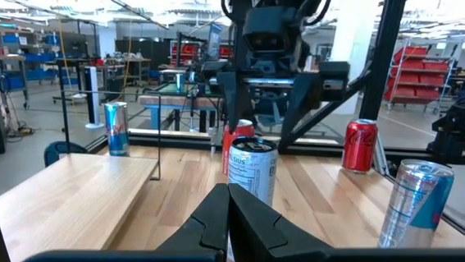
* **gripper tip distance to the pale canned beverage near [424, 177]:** 31.4 cm
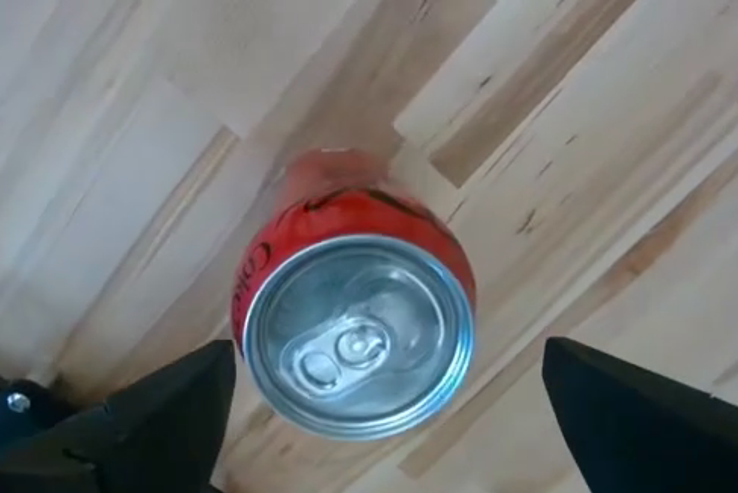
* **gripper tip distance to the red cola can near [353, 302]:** 1.7 cm
